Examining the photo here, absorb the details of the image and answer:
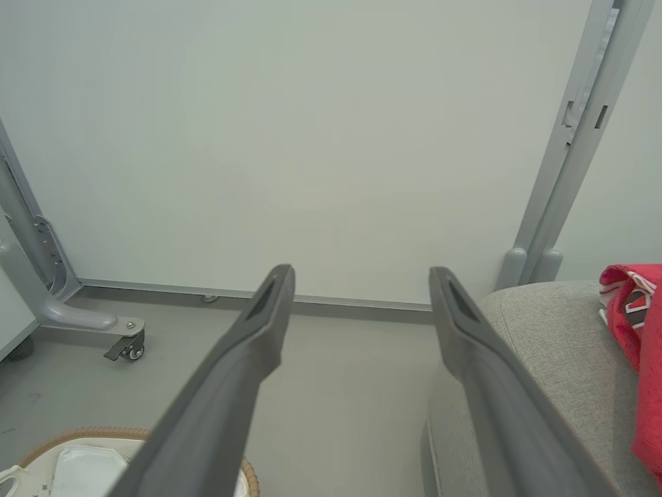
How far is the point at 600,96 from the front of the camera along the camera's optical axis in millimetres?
484

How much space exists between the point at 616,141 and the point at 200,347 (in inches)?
33.87

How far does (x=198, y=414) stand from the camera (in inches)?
2.53

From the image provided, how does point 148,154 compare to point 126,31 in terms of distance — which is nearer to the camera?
point 126,31

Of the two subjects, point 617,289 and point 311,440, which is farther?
point 311,440

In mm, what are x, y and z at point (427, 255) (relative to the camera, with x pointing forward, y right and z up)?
(663, 194, -15)

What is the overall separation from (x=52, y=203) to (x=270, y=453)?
2.132ft

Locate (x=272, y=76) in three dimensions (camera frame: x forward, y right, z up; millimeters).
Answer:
(526, -90, 266)

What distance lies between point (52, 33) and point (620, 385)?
842mm

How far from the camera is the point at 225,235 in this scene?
69.2 cm

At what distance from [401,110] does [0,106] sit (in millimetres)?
703

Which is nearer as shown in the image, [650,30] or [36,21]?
[650,30]

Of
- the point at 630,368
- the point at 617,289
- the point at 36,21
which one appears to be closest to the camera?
the point at 630,368

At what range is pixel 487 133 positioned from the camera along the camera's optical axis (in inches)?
20.91

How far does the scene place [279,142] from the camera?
580 millimetres

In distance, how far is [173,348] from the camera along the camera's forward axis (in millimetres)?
732

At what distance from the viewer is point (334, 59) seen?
50.2 centimetres

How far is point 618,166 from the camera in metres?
0.53

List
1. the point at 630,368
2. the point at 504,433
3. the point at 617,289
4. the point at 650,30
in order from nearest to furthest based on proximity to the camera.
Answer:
the point at 504,433
the point at 630,368
the point at 617,289
the point at 650,30

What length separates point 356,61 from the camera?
1.640 feet

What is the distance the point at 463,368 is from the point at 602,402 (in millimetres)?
256

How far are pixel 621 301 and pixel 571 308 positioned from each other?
0.06 meters

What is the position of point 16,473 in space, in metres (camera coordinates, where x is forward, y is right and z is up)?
(0.386, -0.364, -0.260)
